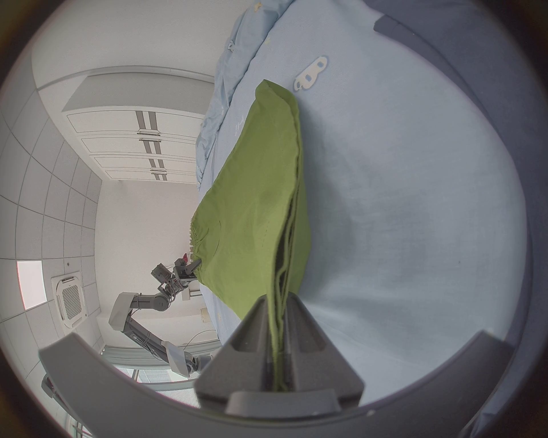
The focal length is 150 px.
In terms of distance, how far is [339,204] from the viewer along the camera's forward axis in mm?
96

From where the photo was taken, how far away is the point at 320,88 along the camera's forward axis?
0.105 metres

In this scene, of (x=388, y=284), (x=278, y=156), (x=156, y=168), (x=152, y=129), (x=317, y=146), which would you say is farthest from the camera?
(x=156, y=168)

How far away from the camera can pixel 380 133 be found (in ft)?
0.226

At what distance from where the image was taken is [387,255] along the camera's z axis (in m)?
0.068

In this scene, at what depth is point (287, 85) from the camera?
147 millimetres

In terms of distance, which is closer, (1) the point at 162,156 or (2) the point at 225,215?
(2) the point at 225,215

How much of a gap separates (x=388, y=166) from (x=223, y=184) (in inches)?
10.41

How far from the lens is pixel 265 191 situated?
15.8 centimetres

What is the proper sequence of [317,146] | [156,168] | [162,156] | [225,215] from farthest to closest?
[156,168]
[162,156]
[225,215]
[317,146]

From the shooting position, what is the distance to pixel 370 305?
0.234ft

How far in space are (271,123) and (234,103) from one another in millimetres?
374

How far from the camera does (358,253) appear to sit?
0.272 feet

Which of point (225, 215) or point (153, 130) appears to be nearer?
point (225, 215)

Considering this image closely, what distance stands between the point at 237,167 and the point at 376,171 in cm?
19.7

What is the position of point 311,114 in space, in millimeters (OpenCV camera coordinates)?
(35, -98, 117)

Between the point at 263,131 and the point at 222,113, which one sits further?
the point at 222,113

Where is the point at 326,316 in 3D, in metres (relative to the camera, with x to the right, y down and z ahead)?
(0.041, 0.075, 0.098)

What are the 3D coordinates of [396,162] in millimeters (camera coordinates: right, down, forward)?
(67, -31, 63)

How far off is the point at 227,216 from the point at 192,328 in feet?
14.034

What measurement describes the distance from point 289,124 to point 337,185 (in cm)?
7.0

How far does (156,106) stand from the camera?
809mm

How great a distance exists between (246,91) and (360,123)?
35.0 cm
